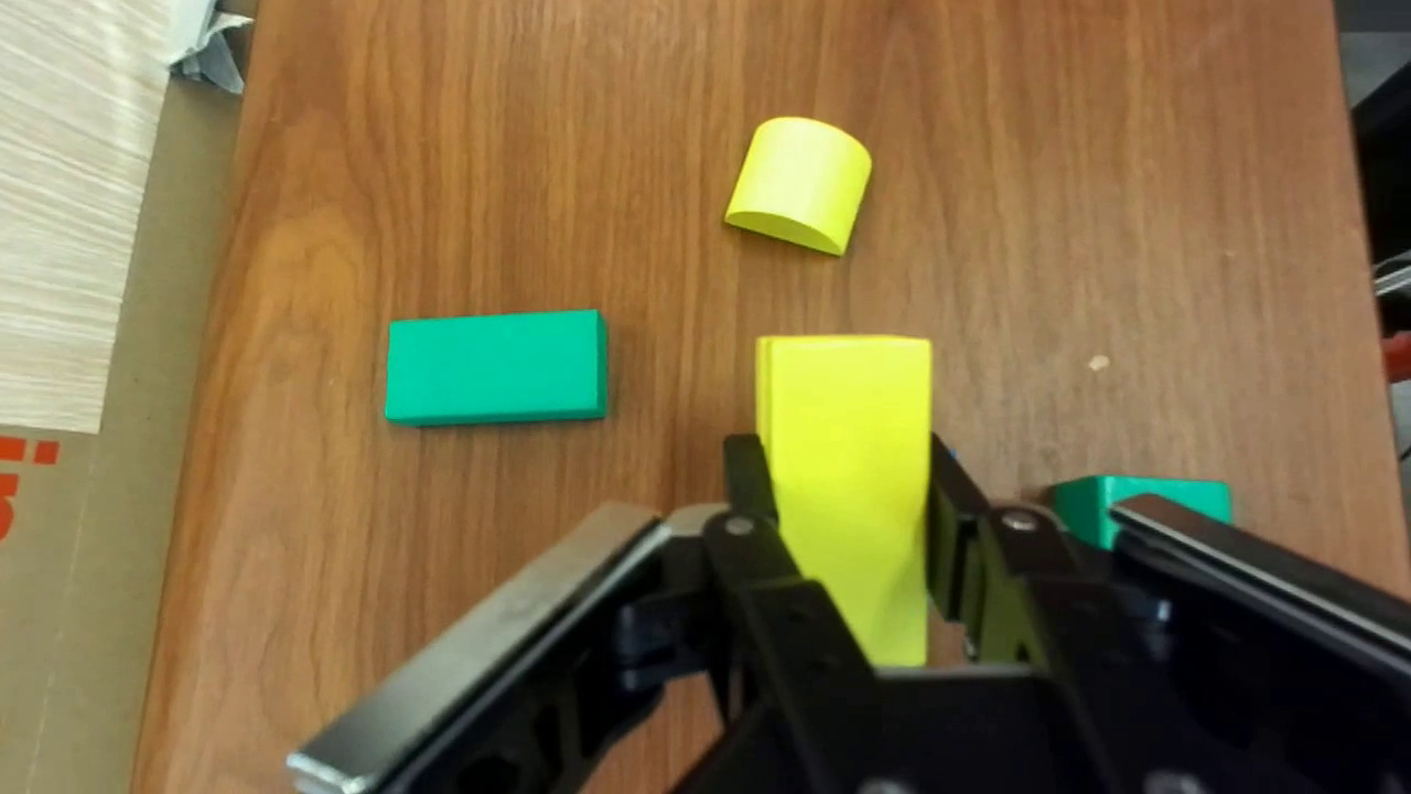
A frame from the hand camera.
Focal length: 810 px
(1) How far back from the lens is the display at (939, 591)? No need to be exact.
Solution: I don't see any display in this image.
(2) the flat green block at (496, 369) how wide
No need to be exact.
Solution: 30 mm.
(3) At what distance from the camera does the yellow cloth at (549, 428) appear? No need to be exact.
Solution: I can't answer that: there isn't a yellow cloth in the photo.
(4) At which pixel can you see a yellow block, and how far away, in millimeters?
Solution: (849, 491), 152 mm
